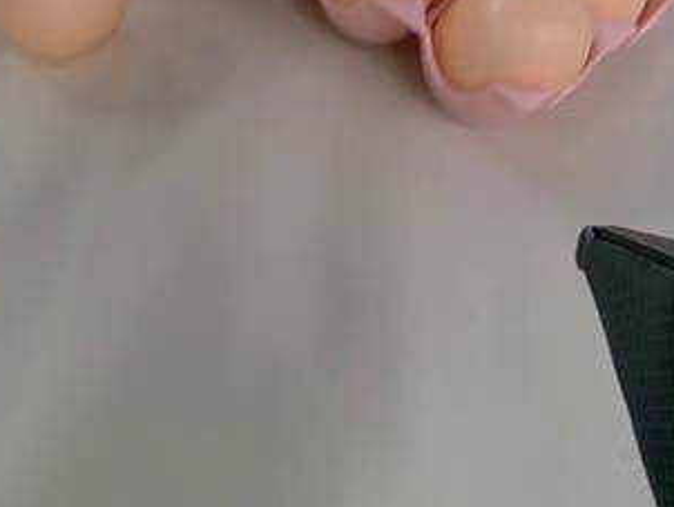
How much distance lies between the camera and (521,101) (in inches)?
10.23

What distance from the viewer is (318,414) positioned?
20.4 cm

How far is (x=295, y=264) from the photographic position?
23.3 centimetres

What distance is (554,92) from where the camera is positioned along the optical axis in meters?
0.264

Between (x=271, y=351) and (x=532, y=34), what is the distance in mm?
120

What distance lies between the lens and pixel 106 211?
0.779 ft

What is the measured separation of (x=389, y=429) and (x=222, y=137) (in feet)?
0.348

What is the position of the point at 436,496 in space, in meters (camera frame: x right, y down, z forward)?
(0.021, 0.051, 0.195)

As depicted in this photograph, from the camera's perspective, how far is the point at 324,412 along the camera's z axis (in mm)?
205

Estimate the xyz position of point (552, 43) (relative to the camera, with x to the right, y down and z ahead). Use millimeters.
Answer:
(61, -61, 256)

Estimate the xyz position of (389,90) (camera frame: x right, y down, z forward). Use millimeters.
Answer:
(17, -54, 288)

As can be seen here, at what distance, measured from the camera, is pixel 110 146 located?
25.5 centimetres

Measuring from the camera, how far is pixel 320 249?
9.32 inches

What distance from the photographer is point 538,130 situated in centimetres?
28.3

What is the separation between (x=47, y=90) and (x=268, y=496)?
0.495ft
